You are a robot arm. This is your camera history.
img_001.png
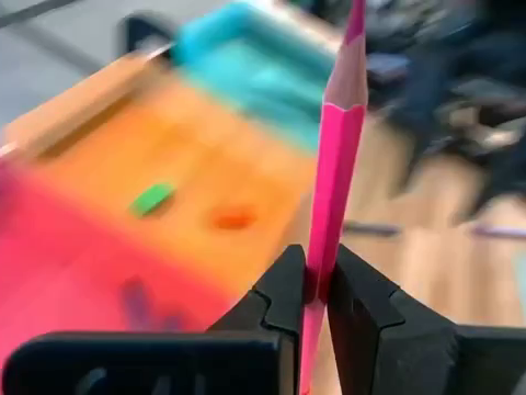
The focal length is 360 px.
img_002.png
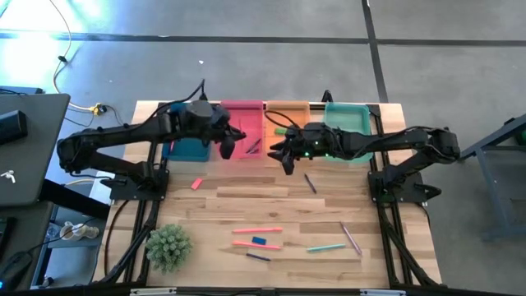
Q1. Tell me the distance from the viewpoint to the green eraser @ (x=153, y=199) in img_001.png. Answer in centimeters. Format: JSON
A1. {"result_cm": 38.1}

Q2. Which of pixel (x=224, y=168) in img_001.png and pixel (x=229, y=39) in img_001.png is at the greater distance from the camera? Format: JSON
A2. {"result": "pixel (x=229, y=39) in img_001.png"}

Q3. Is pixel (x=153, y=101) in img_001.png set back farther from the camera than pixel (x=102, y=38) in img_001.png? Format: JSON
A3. {"result": false}

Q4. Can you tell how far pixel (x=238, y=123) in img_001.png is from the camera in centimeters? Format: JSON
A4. {"result_cm": 49.6}

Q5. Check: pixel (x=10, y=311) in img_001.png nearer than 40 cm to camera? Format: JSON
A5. {"result": true}

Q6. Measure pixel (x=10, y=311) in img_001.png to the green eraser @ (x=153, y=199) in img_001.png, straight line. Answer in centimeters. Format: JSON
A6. {"result_cm": 15.1}

